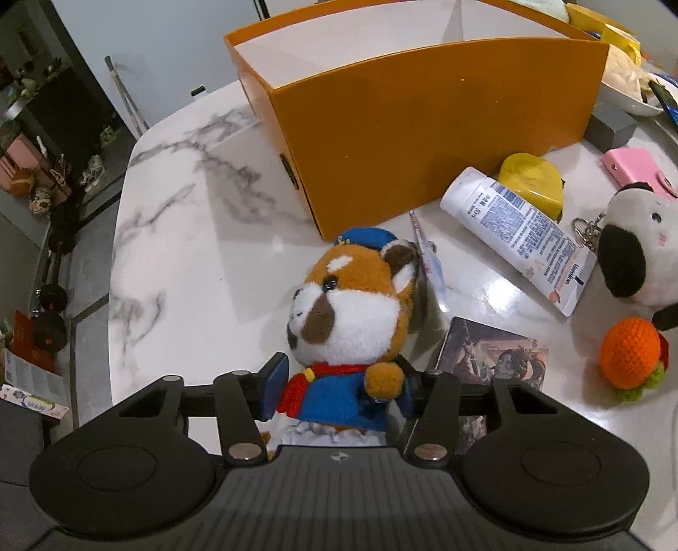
From where the picture was taken, point x=109, y=199 is about 155.2 centimetres away.
From where the picture was taken, point x=188, y=334 is about 19.1 centimetres away.
From where the picture was taken, point x=548, y=309 is about 15.5 centimetres away.
From where the picture was taken, point x=521, y=85 is about 14.1 centimetres away.
From where the picture was taken, point x=187, y=401 is about 8.6 centimetres away.
From where the picture was taken, point x=220, y=98 is about 35.8 centimetres away.
